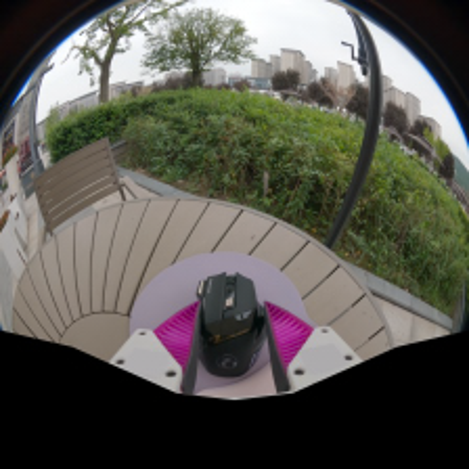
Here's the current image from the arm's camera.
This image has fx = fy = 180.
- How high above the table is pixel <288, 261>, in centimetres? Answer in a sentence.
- Relative to the table, the height of pixel <288, 261> is 0.0 centimetres.
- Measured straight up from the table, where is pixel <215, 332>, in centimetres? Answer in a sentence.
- Pixel <215, 332> is 9.0 centimetres above the table.
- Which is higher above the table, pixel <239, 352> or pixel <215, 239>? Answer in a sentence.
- The one that's higher is pixel <239, 352>.
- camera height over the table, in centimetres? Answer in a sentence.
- The camera is 22.4 centimetres above the table.
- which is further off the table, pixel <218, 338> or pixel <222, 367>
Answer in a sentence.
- The one that's higher is pixel <218, 338>.
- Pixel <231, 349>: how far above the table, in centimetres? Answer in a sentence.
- Relative to the table, the height of pixel <231, 349> is 7.2 centimetres.
